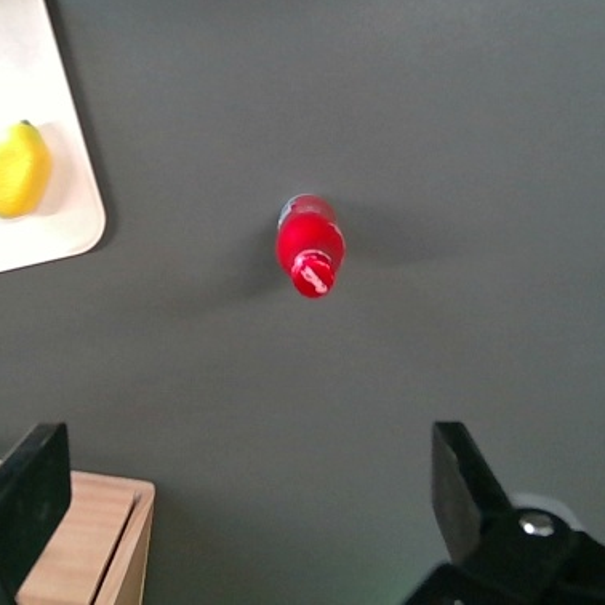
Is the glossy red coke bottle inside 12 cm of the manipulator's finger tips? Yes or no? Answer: no
